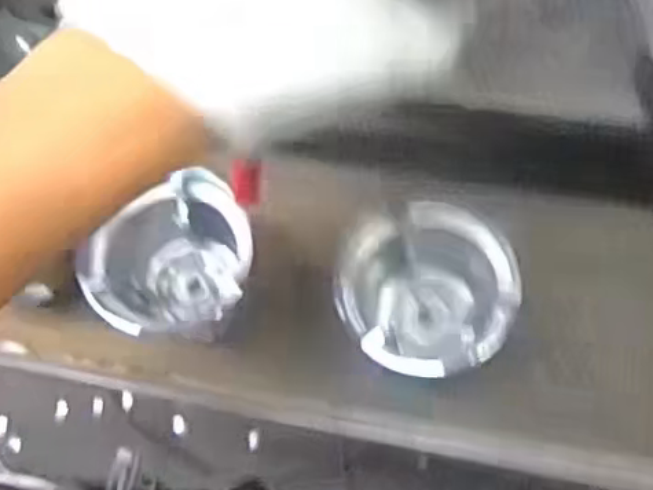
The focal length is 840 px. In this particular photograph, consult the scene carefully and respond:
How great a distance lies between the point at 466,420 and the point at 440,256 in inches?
3.74

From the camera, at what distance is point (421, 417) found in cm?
48.3

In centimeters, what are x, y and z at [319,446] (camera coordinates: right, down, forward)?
(-1.1, 31.4, 130.7)

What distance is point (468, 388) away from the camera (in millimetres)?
480

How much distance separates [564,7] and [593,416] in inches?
8.97

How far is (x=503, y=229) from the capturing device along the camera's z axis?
504mm

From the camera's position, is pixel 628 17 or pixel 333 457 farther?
pixel 333 457

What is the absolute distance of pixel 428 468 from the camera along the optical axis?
48.44 inches

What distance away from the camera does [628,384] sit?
1.579 ft

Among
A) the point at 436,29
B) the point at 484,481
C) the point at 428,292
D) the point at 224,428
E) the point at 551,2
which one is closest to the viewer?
the point at 436,29

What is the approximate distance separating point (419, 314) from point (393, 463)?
809 millimetres

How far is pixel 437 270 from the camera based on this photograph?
19.19 inches

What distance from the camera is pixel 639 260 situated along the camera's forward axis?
489 millimetres

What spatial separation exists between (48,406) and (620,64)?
1.084 m

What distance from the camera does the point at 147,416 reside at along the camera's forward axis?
1.280 m

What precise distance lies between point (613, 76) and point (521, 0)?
6.1 cm

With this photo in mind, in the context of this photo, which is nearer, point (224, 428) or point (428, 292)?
point (428, 292)

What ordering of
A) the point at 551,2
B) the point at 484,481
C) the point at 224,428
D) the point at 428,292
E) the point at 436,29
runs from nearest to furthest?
the point at 436,29 → the point at 551,2 → the point at 428,292 → the point at 484,481 → the point at 224,428

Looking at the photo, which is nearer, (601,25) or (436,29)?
(436,29)

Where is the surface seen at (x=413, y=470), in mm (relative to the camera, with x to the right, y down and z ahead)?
(129, 333, 1238)

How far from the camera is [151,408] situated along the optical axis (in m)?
1.280

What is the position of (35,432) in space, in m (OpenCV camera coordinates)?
(-0.439, 0.283, 1.273)

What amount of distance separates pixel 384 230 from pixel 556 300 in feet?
0.371
